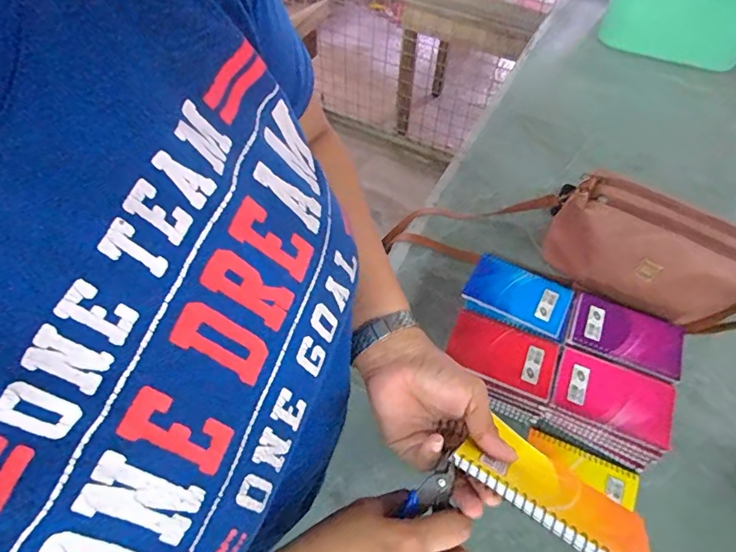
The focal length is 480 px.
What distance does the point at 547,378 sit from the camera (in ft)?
1.935

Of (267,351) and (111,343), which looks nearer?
(111,343)

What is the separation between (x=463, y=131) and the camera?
5.834 feet

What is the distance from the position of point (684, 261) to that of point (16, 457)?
0.692 metres

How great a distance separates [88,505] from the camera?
0.186 m

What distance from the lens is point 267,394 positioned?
0.808 ft

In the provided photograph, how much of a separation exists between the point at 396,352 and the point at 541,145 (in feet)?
2.196

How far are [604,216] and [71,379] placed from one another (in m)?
0.632

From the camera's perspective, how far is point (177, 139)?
0.693ft

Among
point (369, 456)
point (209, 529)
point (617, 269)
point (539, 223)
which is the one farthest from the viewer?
point (539, 223)

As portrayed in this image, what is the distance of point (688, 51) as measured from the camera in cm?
104.8

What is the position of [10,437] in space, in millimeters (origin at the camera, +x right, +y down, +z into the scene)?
(-127, 58, 169)

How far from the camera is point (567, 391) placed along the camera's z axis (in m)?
0.580

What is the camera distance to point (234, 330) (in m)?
0.235

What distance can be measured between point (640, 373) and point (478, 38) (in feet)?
4.198

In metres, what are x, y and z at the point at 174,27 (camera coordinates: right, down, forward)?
(-0.085, -0.109, 0.209)

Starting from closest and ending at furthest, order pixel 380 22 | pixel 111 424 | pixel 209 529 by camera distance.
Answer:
pixel 111 424
pixel 209 529
pixel 380 22

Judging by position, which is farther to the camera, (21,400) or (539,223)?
(539,223)

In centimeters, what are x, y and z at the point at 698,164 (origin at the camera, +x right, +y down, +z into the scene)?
(59.8, -20.2, 88.4)

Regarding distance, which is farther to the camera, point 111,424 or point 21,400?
point 111,424

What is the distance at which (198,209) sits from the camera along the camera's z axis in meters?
0.223

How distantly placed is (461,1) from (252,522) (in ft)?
5.240

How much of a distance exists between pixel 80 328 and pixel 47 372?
0.064 ft
